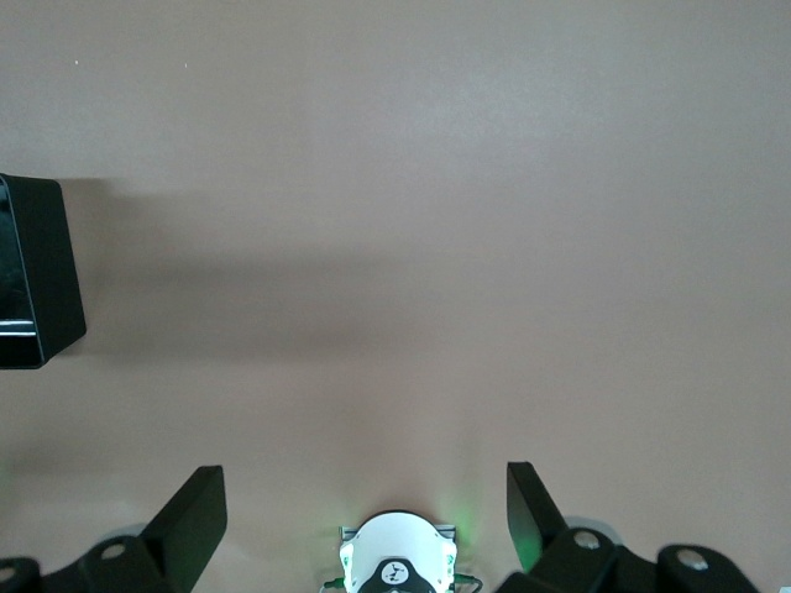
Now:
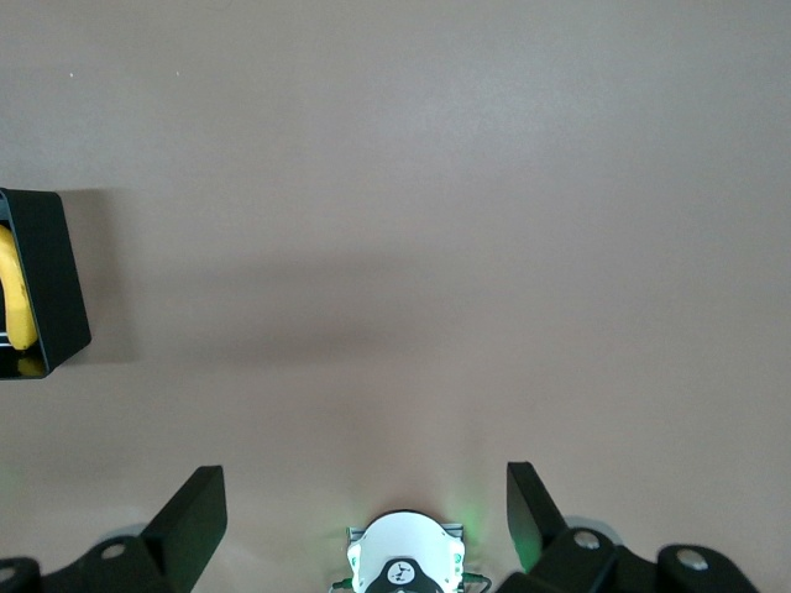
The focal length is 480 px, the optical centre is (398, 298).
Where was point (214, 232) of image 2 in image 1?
[216, 226]
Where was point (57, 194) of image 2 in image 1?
[57, 182]
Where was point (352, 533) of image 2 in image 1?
[345, 532]
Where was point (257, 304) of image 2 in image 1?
[257, 300]
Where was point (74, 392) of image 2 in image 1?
[67, 383]
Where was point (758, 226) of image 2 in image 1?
[755, 239]
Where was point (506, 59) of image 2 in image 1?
[515, 65]
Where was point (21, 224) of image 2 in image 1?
[20, 210]
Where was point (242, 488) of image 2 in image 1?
[235, 485]
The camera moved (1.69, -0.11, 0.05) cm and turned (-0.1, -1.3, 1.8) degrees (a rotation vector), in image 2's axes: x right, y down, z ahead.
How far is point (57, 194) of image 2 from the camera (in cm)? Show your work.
Same point in image 1: (57, 182)
Lens distortion: small
Corrected for the turn = (57, 182) rotated by (0.1, 1.3, -1.8) degrees = (70, 193)
Shift in x = 70 - 57 = 13 px
Pixels from centre = 70 - 398 = -328 px
Depth = (focal length * move right - pixels from centre * move ahead) / shift = (480 * 1.69 - (-328) * 0.05) / 13 = (811.2 - (-16.4)) / 13 = 827.6 / 13 = 63.7 cm
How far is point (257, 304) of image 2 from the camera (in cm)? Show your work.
Same point in image 1: (257, 300)
Lens distortion: small
Corrected for the turn = (257, 300) rotated by (0.1, 1.3, -1.8) degrees = (269, 303)
Shift in x = 269 - 257 = 12 px
Pixels from centre = 269 - 398 = -129 px
Depth = (focal length * move right - pixels from centre * move ahead) / shift = (480 * 1.69 - (-129) * 0.05) / 12 = (811.2 - (-6.45)) / 12 = 817.65 / 12 = 68.1 cm
